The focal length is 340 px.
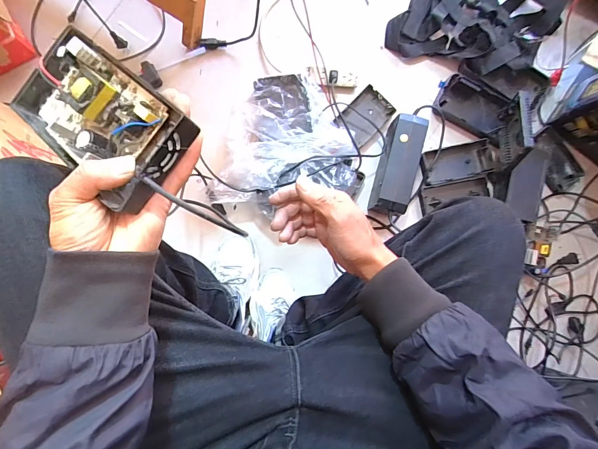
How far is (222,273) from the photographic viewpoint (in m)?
0.705

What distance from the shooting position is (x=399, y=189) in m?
0.717

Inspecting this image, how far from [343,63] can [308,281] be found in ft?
1.733

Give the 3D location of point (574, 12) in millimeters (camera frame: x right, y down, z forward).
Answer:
(660, -507, 814)

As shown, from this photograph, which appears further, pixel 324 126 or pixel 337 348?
pixel 324 126

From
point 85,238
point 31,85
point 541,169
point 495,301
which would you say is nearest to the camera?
point 85,238

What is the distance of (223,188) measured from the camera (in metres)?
0.730

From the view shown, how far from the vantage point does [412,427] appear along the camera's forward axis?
36.8cm

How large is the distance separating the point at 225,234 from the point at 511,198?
674 millimetres

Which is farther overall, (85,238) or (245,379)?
(245,379)

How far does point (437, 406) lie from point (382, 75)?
0.744m

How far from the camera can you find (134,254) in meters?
0.275

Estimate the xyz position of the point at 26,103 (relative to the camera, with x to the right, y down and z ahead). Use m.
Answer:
(-0.263, -0.116, 0.328)

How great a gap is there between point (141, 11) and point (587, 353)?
51.28 inches

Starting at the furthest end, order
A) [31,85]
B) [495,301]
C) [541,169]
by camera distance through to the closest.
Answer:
[541,169] > [495,301] > [31,85]

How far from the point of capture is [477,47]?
2.597ft

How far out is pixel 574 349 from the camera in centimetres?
80.5

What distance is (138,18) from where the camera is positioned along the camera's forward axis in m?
0.802

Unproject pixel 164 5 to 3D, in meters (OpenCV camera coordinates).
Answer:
(-0.287, -0.465, 0.723)

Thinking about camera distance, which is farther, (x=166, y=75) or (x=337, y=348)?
(x=166, y=75)

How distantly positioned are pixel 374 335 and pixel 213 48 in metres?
0.737

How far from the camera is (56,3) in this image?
0.785 m

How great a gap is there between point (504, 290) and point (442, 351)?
13.6 cm
